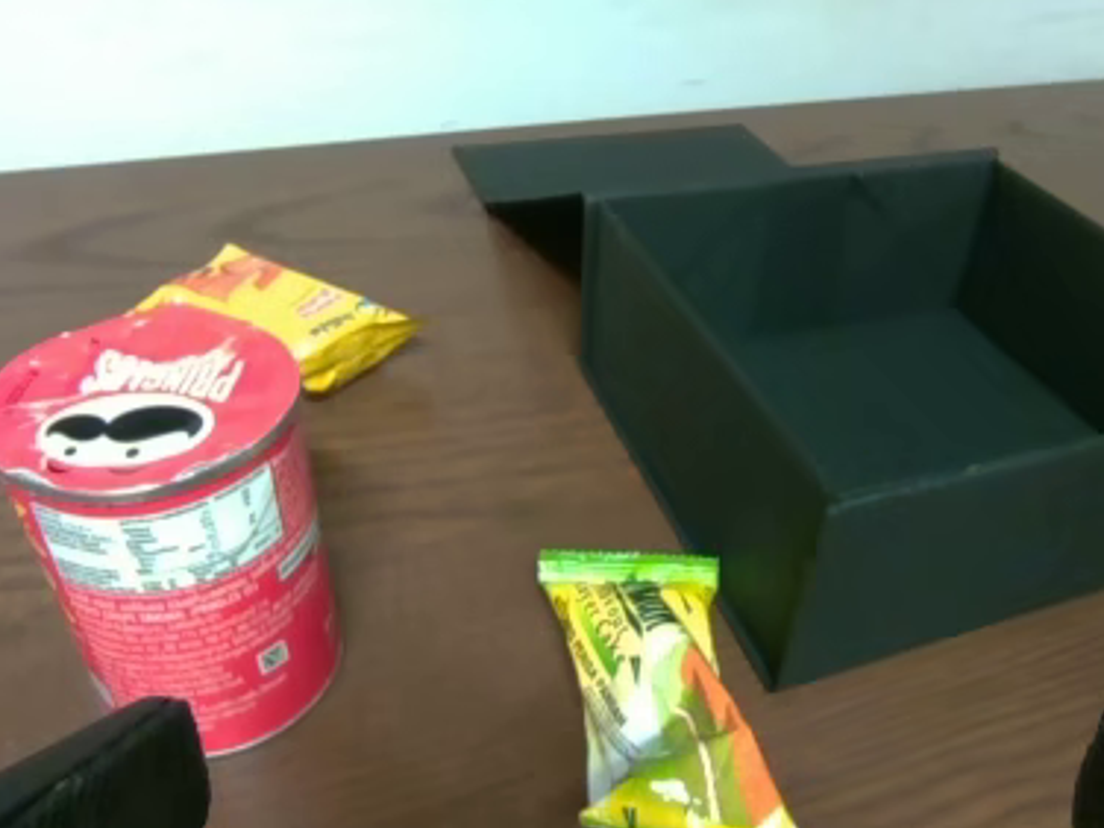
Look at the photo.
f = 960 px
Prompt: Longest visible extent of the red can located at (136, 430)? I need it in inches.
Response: close to 4.7 inches

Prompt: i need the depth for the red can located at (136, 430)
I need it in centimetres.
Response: Roughly 21.7 centimetres.

